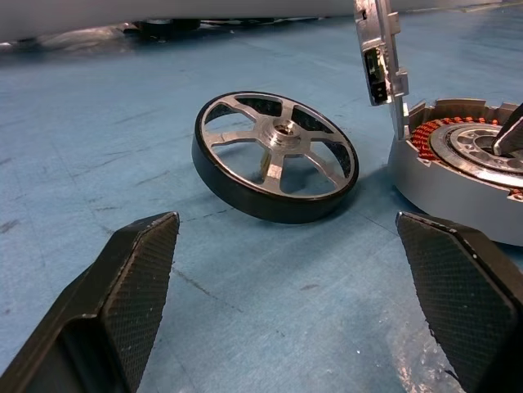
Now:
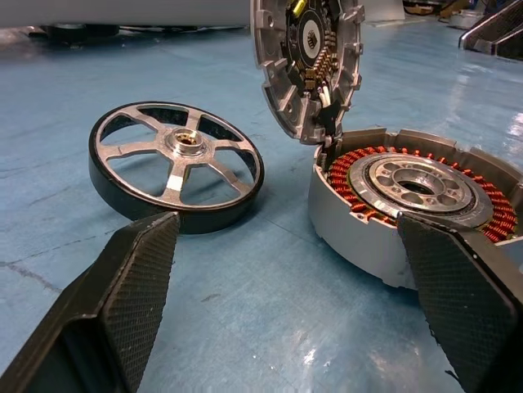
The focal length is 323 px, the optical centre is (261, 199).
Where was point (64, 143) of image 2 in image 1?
[160, 130]
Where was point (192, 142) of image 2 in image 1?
[289, 132]
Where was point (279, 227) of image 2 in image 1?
[373, 222]
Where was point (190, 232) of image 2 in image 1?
[285, 221]
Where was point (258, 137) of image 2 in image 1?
[345, 131]
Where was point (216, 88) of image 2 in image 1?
[297, 79]
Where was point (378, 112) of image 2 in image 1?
hidden
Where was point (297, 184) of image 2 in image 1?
[389, 180]
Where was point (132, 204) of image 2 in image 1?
[234, 190]
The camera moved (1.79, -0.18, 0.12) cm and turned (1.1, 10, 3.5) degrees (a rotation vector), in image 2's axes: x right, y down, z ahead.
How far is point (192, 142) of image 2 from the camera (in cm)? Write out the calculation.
Match in image 1: (289, 132)
Lens distortion: small
Corrected for the turn = (289, 132) rotated by (-1.1, -10, -3.5) degrees = (229, 139)
Disparity in x = 229 - 192 = 37 px
Pixels from centre = 229 - 261 = -32 px
Depth = (focal length * move right - pixels from centre * move ahead) / disparity = (323 * 1.79 - (-32) * 0.12) / 37 = (578.17 - (-3.84)) / 37 = 582.01 / 37 = 15.7 cm
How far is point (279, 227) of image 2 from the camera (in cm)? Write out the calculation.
Match in image 1: (373, 222)
Lens distortion: small
Corrected for the turn = (373, 222) rotated by (-1.1, -10, -3.5) degrees = (314, 222)
Disparity in x = 314 - 279 = 35 px
Pixels from centre = 314 - 261 = 53 px
Depth = (focal length * move right - pixels from centre * move ahead) / disparity = (323 * 1.79 - 53 * 0.12) / 35 = (578.17 - 6.36) / 35 = 571.81 / 35 = 16.3 cm
